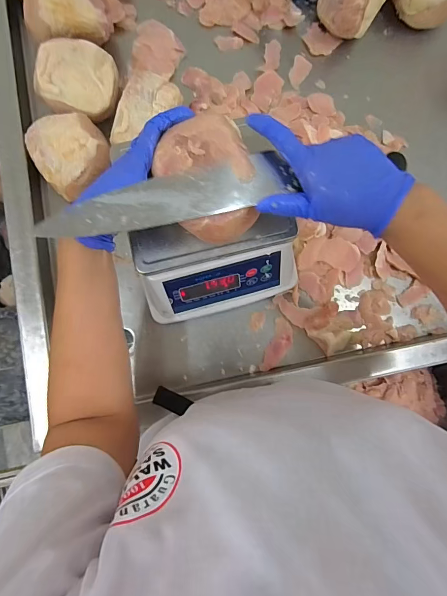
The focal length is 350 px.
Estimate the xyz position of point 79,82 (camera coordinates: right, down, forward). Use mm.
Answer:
(-222, -332, 520)

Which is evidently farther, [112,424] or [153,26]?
[153,26]

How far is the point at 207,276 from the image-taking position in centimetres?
47.0

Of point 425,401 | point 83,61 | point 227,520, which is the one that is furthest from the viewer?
point 425,401

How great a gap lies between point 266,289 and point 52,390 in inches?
12.25

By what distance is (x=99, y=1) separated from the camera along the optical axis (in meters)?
0.52

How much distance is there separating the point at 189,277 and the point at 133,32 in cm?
48.7

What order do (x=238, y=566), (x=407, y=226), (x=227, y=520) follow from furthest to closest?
(x=407, y=226) → (x=227, y=520) → (x=238, y=566)

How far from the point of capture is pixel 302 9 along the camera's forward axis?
2.034ft

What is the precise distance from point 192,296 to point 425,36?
2.341ft

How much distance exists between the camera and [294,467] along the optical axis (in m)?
0.24

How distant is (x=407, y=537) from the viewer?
0.619ft

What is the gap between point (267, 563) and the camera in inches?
7.12

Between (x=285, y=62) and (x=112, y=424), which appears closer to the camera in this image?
(x=112, y=424)

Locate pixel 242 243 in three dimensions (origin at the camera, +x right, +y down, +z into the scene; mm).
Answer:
(24, -69, 430)

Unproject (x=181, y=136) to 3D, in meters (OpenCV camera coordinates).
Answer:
(-0.042, -0.164, 0.341)

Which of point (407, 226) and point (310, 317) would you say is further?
point (310, 317)

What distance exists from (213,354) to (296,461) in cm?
32.2

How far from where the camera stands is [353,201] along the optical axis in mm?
307

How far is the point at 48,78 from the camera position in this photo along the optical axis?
0.51m

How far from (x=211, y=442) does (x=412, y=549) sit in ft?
0.45

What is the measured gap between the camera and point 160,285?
0.47m

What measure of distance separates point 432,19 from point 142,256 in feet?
2.33
